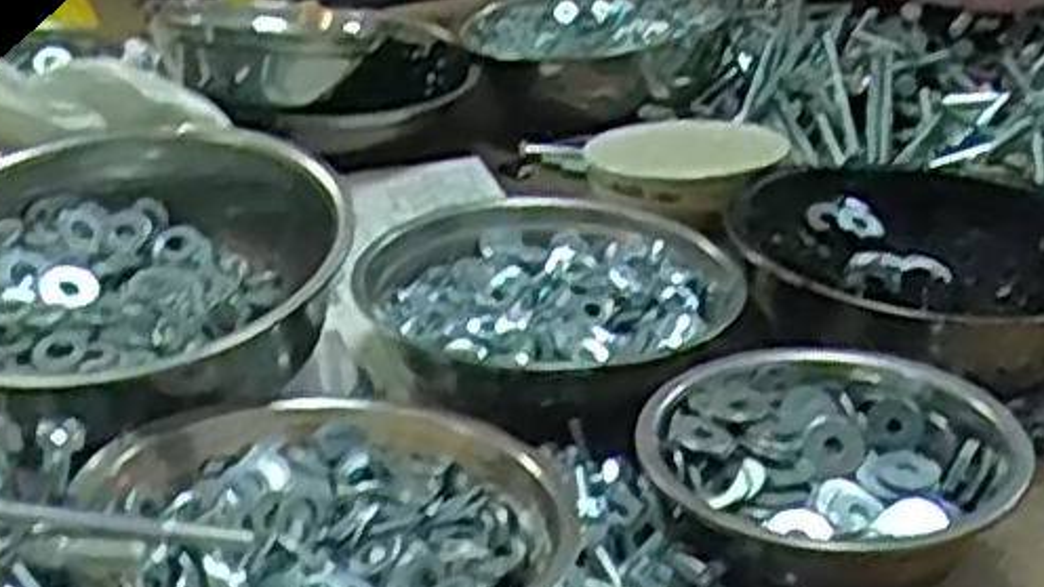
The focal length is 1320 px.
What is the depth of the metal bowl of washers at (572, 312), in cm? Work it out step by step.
Opposite edges: (352, 298), (747, 298)
True size ≈ 23.5 cm
Size in the image = 747 − 352 = 395 px
Depth = focal length × true size / size in the image = 1320 × 23.5 / 395 = 78.5 cm
